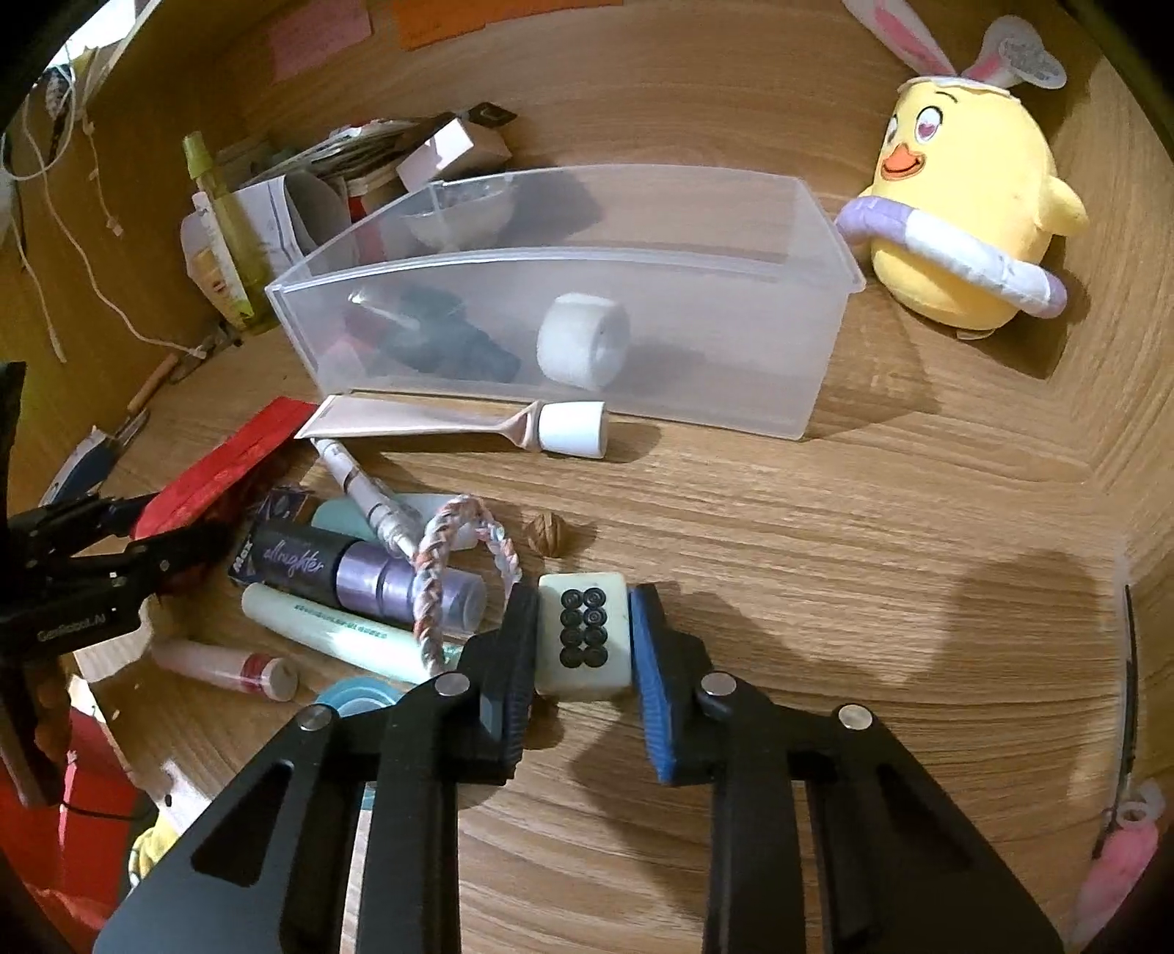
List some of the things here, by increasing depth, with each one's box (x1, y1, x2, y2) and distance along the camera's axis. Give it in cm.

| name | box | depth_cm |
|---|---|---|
| blue tape roll | [316, 677, 404, 810] | 10.8 |
| white squeeze tube | [241, 583, 462, 685] | 11.6 |
| purple cosmetic bottle | [252, 520, 486, 634] | 12.7 |
| white squeeze tube | [312, 439, 423, 561] | 12.9 |
| clear plastic bin | [268, 164, 864, 438] | 13.4 |
| mint green tube | [311, 491, 477, 550] | 15.7 |
| white squeeze tube | [296, 395, 608, 459] | 16.3 |
| white tape roll | [537, 293, 630, 391] | 16.4 |

